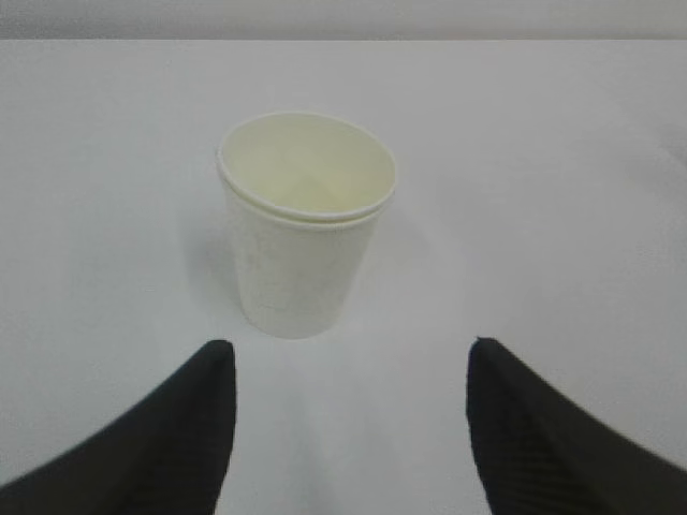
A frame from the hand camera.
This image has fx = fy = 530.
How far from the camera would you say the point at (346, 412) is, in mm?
224 millimeters

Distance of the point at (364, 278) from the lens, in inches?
11.1 inches

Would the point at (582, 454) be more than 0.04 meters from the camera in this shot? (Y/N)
Y

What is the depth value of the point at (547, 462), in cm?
7.9 centimeters

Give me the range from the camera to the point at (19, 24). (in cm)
44.3 centimeters

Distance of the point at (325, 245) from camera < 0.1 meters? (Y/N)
N

